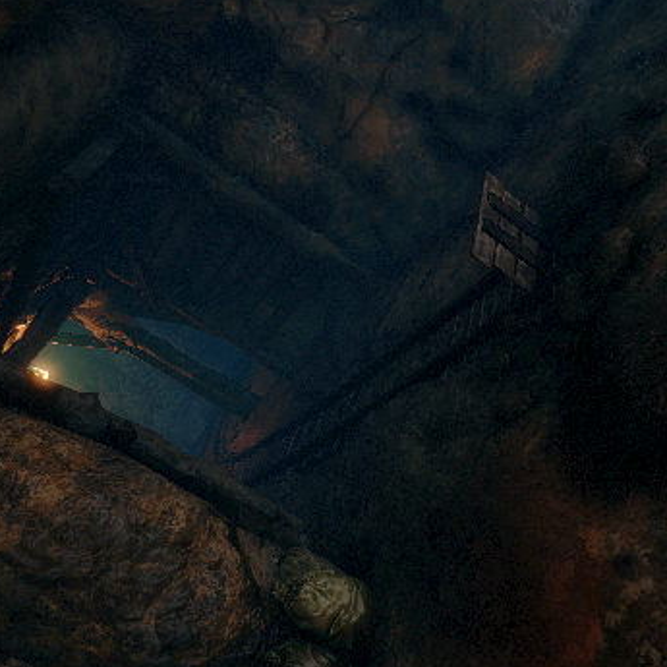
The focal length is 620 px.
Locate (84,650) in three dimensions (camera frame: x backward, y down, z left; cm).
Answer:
(-426, 222, 174)

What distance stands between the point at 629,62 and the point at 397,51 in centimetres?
339

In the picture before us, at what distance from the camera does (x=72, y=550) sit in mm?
4189

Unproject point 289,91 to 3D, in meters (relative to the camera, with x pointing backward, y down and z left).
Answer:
(-8.99, -3.47, 0.65)

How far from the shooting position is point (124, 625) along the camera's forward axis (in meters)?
4.25

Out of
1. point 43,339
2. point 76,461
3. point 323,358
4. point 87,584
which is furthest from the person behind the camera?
point 323,358

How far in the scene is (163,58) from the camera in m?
8.19

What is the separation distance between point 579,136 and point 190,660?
225 inches

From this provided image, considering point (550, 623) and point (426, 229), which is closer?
point (550, 623)

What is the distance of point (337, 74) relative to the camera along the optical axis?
28.0ft

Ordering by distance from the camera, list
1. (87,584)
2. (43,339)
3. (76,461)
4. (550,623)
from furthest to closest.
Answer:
1. (43,339)
2. (76,461)
3. (87,584)
4. (550,623)

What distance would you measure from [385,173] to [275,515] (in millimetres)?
5002

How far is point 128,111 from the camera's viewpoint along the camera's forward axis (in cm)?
802

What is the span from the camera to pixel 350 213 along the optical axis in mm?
9128

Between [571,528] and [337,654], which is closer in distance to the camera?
[571,528]

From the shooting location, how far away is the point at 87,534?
13.8 ft

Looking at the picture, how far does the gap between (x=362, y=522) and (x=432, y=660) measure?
1.77 m

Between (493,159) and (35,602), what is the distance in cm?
695

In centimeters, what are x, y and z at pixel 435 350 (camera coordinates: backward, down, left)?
(-619, 18, -102)

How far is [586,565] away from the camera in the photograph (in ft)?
9.89

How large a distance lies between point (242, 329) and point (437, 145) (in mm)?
4895

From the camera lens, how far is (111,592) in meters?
4.25

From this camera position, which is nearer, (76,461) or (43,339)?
(76,461)
